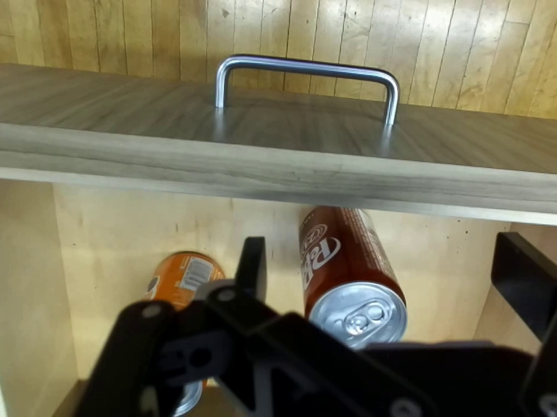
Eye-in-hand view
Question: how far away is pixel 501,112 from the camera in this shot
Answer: About 101.1 cm

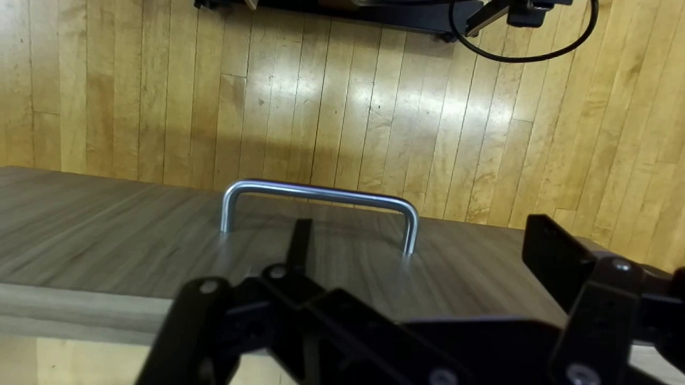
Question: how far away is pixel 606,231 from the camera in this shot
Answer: About 107.8 cm

